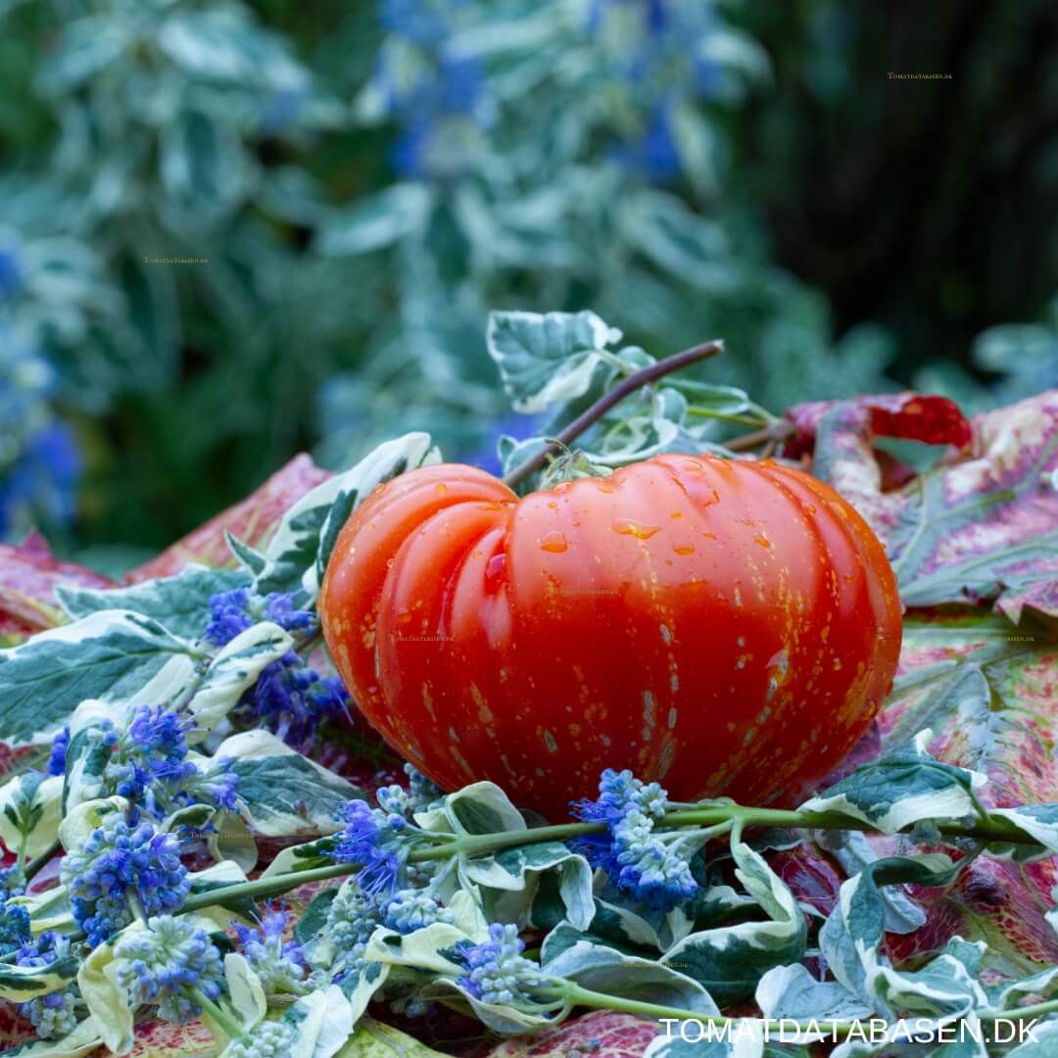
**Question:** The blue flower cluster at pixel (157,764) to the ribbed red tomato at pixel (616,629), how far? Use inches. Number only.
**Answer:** 3.0

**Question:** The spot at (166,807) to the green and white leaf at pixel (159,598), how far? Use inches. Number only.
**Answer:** 2.5

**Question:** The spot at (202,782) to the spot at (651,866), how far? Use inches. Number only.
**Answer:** 3.0

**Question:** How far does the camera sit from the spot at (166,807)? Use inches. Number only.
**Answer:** 13.8

